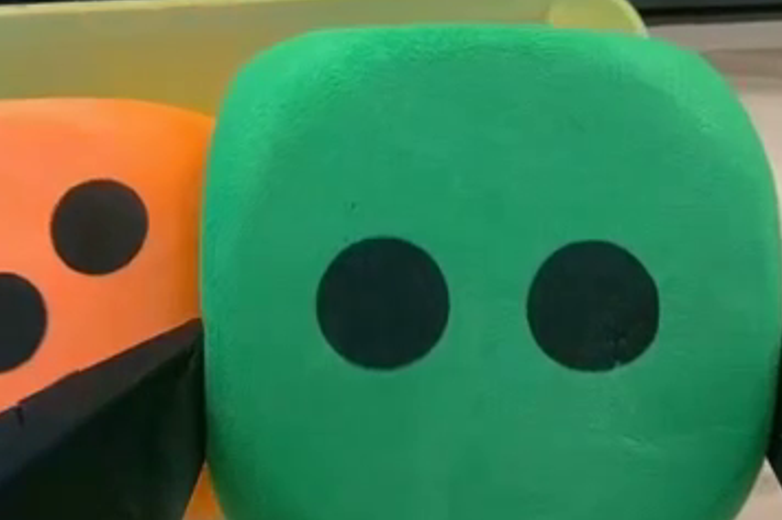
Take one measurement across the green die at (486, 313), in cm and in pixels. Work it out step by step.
Actual size ≈ 7.6 cm
Edge pixels: (205, 313), (780, 313)
Apparent size = 780 − 205 = 575 px
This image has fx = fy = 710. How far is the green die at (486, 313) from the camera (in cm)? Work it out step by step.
Distance from the camera = focal length × actual size ÷ apparent size = 710 × 7.6 ÷ 575 = 9.4 cm
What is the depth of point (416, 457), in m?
0.092
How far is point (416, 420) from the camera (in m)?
0.092
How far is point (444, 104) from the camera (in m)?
0.093
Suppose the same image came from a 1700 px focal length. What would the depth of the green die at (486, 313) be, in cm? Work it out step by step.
Distance from the camera = focal length × actual size ÷ apparent size = 1700 × 7.6 ÷ 575 = 22.5 cm
